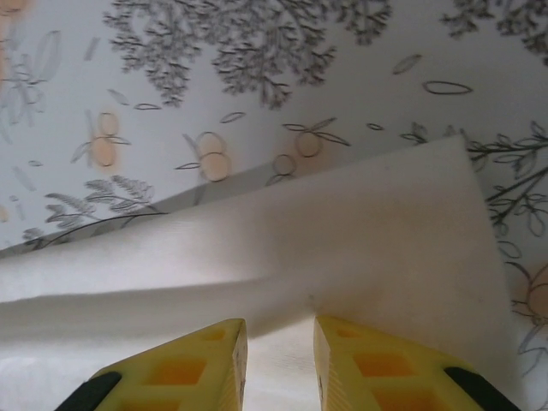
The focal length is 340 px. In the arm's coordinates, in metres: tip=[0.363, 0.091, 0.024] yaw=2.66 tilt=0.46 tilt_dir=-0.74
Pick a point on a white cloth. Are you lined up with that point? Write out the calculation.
White cloth: pixel (381, 241)
Spot straight below the gripper: (289, 319)
Gap right in the image ~ 0.025 m
Gap up in the image ~ 0.029 m
Image right, in the arm's axes = (cos(yaw), sin(yaw)) = (cos(2.66), sin(2.66)) = (-0.886, 0.463)
Image up, in the arm's axes = (-sin(yaw), cos(yaw)) = (-0.463, -0.886)
Move = gap right * image right + gap up * image up = 0.025 * (-0.886, 0.463) + 0.029 * (-0.463, -0.886) = (-0.036, -0.014) m
Goal = tip + move = (0.363, 0.091) + (-0.036, -0.014) = (0.327, 0.077) m
Length of the move = sqrt((-0.036)**2 + (-0.014)**2) = 0.039 m
Lined up (within 0.02 m)? 0.039 >= 0.02, so no
